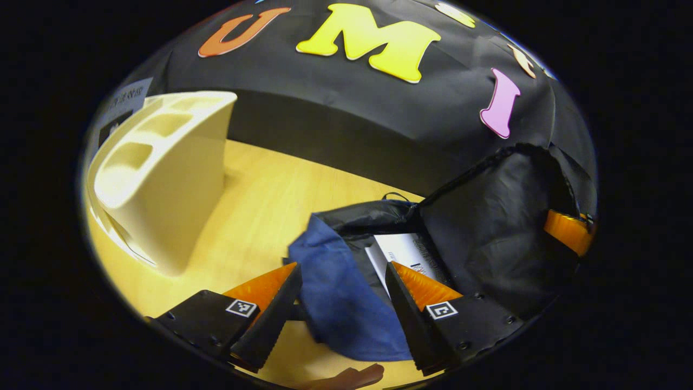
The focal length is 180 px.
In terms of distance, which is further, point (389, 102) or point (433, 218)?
point (389, 102)

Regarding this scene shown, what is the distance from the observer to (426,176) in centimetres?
47.2

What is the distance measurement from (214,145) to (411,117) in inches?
16.74

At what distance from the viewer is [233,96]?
0.509 feet

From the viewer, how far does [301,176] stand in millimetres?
387

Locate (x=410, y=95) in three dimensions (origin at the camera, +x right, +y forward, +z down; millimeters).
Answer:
(165, 340, -296)

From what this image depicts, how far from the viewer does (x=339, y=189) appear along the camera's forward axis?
1.320ft

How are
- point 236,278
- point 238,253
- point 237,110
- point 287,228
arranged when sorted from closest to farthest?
point 236,278 → point 238,253 → point 287,228 → point 237,110

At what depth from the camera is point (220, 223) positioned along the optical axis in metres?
0.195

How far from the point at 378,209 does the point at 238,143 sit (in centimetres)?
43.0

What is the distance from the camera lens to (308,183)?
0.376 metres

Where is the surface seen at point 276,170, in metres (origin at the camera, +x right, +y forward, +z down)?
(-0.159, 0.370, -0.071)

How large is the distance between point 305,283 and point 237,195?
8.15 inches

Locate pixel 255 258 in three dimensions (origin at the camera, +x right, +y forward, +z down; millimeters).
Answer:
(-113, 180, 86)

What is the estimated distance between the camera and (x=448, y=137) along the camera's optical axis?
1.258 feet

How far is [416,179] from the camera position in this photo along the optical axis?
488 millimetres

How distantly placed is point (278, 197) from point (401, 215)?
0.215 metres

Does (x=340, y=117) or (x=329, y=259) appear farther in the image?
(x=340, y=117)

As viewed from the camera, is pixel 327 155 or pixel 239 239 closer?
pixel 239 239

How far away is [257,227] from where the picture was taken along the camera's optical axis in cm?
22.2

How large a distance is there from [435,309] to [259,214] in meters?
0.260

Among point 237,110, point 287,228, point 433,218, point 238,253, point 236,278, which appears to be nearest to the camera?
point 236,278

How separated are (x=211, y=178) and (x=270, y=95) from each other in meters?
0.295
